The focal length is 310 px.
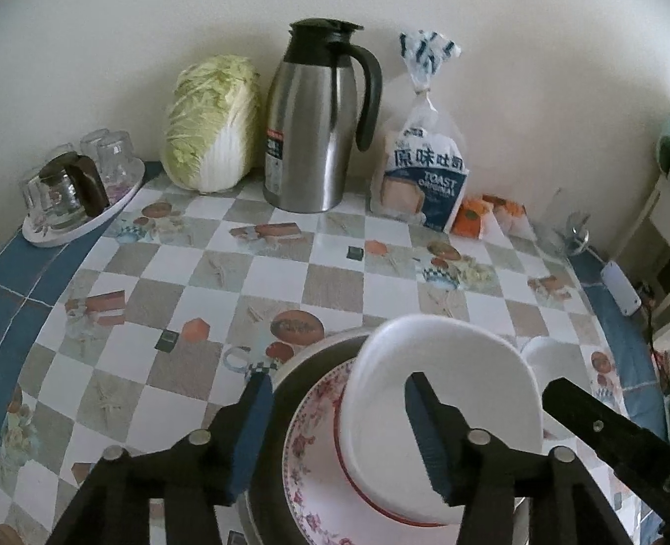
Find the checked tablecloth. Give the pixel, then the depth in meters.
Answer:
(189,308), 0.298 meters

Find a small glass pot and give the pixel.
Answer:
(70, 184)

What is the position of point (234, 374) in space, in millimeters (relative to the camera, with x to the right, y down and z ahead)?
(-93, 92, 256)

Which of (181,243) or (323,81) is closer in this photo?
(323,81)

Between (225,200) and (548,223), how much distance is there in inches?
22.81

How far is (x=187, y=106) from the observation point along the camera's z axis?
32.4cm

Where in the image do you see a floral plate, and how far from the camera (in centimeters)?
(338, 521), 14.8 centimeters

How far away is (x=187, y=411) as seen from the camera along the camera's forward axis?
0.731ft

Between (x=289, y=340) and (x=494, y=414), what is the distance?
20.0cm

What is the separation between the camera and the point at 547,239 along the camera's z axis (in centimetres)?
48.3

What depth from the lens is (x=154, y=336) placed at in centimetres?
26.8

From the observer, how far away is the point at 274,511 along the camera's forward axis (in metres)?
0.133

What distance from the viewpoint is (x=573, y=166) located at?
444 mm

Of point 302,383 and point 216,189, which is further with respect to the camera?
point 216,189

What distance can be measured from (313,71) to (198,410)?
1.266 ft

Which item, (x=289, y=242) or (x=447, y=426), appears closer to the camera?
(x=447, y=426)

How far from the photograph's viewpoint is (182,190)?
0.449 metres

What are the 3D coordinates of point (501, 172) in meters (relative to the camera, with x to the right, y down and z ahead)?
(0.308, -0.194, 0.489)

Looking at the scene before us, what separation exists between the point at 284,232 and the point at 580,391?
36.9 cm

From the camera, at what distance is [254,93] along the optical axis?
0.357 metres
